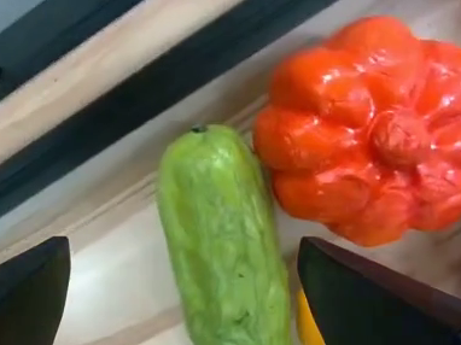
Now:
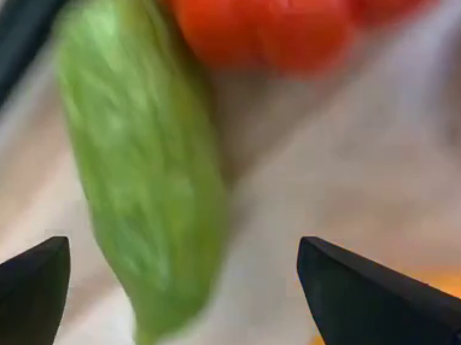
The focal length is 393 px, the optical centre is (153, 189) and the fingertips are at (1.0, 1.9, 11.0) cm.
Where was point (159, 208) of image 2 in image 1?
[262, 312]
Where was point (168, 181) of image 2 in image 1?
[265, 293]
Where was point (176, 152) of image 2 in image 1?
[273, 269]
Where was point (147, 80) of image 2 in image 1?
[256, 214]
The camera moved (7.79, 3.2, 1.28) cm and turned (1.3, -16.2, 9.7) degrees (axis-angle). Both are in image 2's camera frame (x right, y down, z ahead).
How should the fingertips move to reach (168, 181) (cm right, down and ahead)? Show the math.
Match in image 1: (265, 293)
Lens distortion: small
Corrected for the turn = (265, 293) rotated by (-1.3, 16.2, -9.7) degrees = (421, 284)
Disparity in x = 421 − 168 = 253 px
Pixels from centre = 421 − 153 = 268 px
Depth = (focal length × move right − pixels from centre × move ahead) / disparity = (393 × 7.79 − 268 × 1.28) / 253 = (3061.47 − 343.04) / 253 = 2718.43 / 253 = 10.7 cm
Right of the camera = (x − centre x) × depth / focal length = (168 − 153) × 10.7 / 393 = 0.4 cm
Down from the camera = (y − centre y) × depth / focal length = (181 − 189) × 10.7 / 393 = -0.2 cm
From the fingertips = (right, down, depth) − fingertips = (0.4, -0.2, 10.7) − (1.0, 1.9, 11.0) = (-0.6, -2.1, -0.3) cm
Would the fingertips close on that exact spot? no
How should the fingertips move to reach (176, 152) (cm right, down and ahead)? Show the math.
Match in image 1: (273, 269)
Lens distortion: small
Corrected for the turn = (273, 269) rotated by (-1.3, 16.2, -9.7) degrees = (426, 256)
Disparity in x = 426 − 176 = 250 px
Pixels from centre = 426 − 153 = 273 px
Depth = (focal length × move right − pixels from centre × move ahead) / disparity = (393 × 7.79 − 273 × 1.28) / 250 = (3061.47 − 349.44) / 250 = 2712.03 / 250 = 10.8 cm
Right of the camera = (x − centre x) × depth / focal length = (176 − 153) × 10.8 / 393 = 0.6 cm
Down from the camera = (y − centre y) × depth / focal length = (152 − 189) × 10.8 / 393 = -1.0 cm
From the fingertips = (right, down, depth) − fingertips = (0.6, -1.0, 10.8) − (1.0, 1.9, 11.0) = (-0.4, -2.9, -0.2) cm
Would the fingertips close on that exact spot? no
